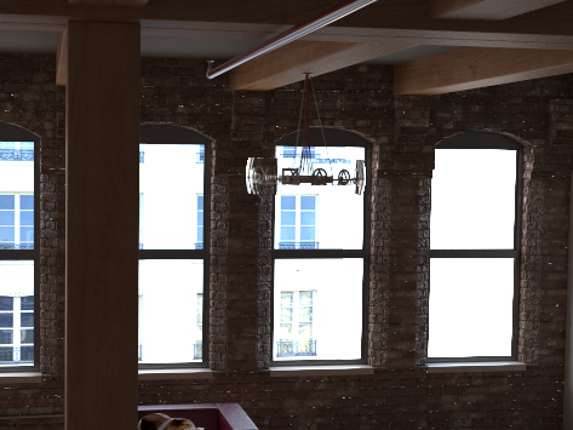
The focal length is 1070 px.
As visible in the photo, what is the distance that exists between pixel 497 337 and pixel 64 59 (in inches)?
211

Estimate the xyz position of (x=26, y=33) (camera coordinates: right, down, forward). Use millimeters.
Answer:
(-1803, -1257, 7387)

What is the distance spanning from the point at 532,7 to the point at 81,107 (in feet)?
5.89

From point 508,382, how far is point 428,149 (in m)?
2.29

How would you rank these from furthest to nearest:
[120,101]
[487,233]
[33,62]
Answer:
1. [487,233]
2. [33,62]
3. [120,101]

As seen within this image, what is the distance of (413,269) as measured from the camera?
382 inches

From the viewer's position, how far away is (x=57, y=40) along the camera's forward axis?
7.67 metres

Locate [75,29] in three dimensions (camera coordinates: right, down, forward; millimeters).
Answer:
(-844, -741, 4277)

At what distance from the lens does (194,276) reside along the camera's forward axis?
944 cm

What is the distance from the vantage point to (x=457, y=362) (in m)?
9.99

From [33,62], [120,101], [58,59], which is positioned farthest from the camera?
[33,62]

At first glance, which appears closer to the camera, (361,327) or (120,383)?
(120,383)

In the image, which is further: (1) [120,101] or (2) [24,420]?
(2) [24,420]

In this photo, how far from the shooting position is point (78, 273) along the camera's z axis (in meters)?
4.33

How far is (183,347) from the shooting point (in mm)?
9454

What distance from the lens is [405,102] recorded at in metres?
9.38

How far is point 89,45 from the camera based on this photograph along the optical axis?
14.1 ft

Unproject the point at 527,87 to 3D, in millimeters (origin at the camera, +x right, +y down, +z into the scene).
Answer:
(2178, -1150, 9812)

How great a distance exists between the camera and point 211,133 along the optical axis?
9.20 meters

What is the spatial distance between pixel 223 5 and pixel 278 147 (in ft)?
17.4

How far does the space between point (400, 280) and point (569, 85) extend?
2371mm

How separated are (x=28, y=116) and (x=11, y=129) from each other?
0.88 feet
